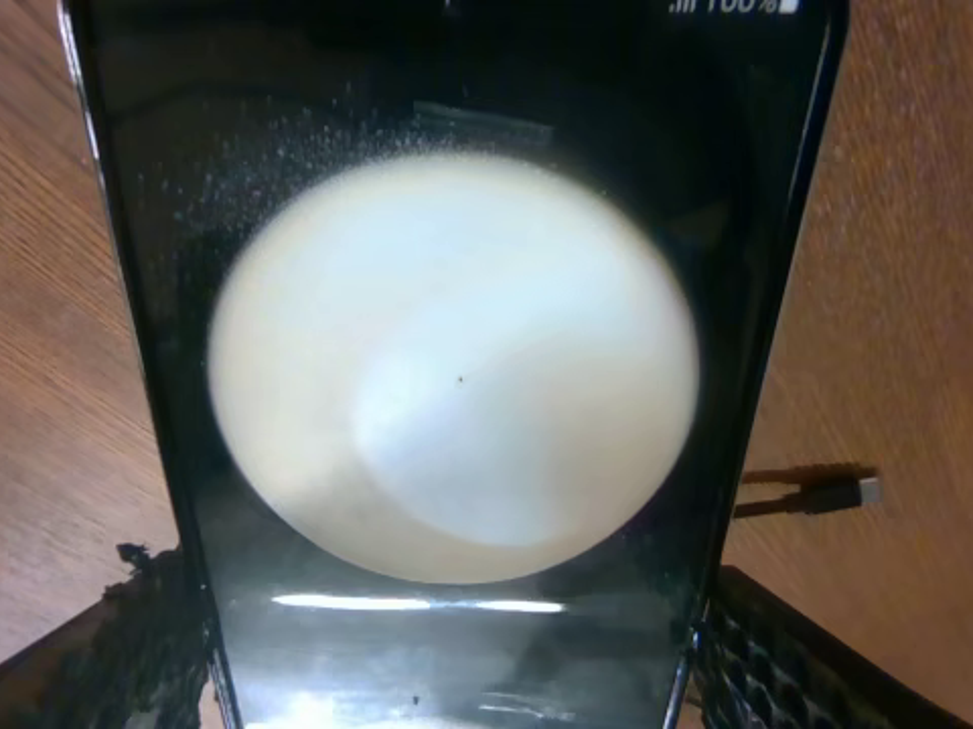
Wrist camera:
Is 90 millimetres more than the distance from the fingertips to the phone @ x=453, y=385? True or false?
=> true
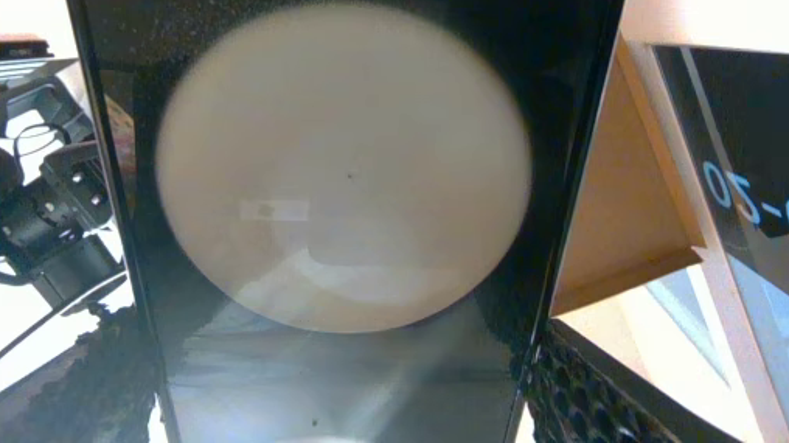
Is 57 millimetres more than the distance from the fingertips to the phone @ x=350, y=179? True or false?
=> true
